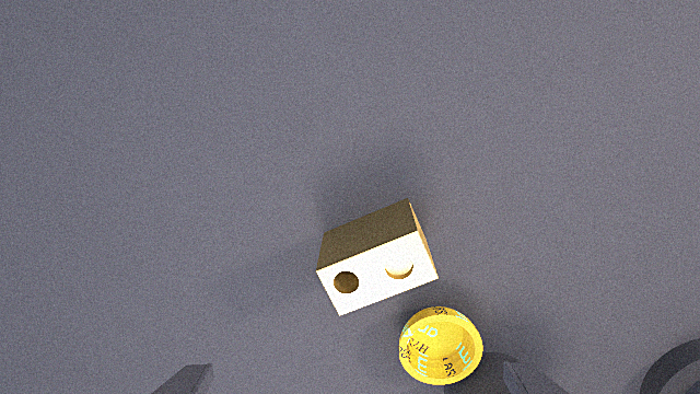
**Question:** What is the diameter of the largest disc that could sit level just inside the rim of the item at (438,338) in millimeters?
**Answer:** 46 millimeters.

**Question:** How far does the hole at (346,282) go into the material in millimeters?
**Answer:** 22 millimeters.

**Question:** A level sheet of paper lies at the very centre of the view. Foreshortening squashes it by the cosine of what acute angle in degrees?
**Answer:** 19°.

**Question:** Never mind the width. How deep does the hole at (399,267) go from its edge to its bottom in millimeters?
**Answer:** 5 millimeters.

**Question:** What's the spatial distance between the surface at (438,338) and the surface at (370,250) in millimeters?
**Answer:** 115 millimeters.

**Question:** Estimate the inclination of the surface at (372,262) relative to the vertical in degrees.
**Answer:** 90°.

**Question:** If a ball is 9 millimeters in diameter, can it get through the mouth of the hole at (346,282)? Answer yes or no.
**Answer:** Yes.

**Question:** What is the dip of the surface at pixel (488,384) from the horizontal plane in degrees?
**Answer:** 89°.

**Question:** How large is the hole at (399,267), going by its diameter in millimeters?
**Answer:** 16 millimeters.

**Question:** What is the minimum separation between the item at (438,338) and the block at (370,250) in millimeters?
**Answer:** 42 millimeters.

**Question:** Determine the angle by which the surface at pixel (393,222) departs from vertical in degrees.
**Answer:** 0°.

